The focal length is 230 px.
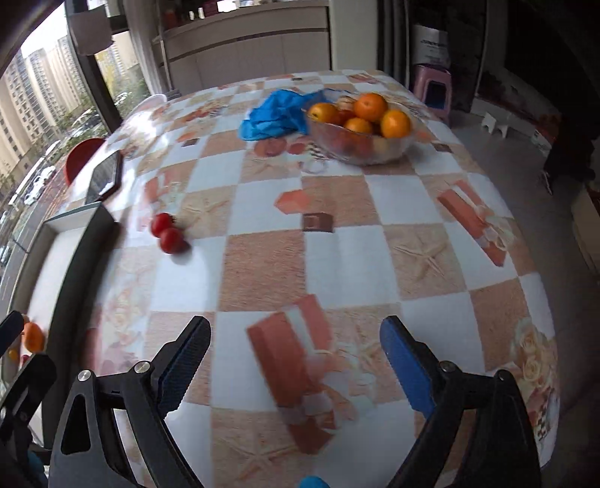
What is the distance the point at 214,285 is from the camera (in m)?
0.17

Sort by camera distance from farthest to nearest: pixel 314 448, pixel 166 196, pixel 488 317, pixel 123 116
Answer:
pixel 123 116, pixel 166 196, pixel 488 317, pixel 314 448

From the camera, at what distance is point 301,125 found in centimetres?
25.2

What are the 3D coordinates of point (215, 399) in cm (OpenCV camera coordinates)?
(-5.1, 9.2, 12.1)

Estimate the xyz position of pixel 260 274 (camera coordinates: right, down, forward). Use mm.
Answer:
(-25, 13, 166)

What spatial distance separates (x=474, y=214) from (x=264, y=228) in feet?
0.67

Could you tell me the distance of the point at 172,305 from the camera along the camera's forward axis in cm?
15.9

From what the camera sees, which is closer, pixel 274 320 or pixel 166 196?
pixel 274 320

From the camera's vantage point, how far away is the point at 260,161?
0.24 m

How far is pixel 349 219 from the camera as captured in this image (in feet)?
0.61

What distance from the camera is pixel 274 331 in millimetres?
143

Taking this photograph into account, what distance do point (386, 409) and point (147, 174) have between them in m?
0.37

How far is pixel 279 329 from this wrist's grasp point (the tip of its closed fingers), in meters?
0.02

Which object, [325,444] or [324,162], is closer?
[325,444]

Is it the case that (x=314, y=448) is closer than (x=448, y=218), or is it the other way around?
(x=314, y=448)

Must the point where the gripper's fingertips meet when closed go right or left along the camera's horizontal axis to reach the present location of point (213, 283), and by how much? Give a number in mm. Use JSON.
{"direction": "left", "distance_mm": 62}

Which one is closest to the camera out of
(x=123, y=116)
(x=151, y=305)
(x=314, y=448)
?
(x=314, y=448)

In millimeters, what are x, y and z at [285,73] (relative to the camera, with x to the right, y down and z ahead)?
(-59, -1200, 1159)

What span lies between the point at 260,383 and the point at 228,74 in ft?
5.53

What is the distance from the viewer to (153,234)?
18.4 centimetres

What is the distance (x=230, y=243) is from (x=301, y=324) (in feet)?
0.29

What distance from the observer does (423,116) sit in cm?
27.3

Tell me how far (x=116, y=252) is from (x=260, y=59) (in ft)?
5.00

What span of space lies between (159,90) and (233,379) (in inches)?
71.13

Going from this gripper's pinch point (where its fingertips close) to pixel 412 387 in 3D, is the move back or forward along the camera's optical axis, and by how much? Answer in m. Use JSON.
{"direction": "back", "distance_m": 0.058}

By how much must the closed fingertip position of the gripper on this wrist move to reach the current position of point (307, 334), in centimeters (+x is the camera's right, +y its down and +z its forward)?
(0.7, 1.3, 1.2)

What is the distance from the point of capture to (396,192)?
0.20 metres
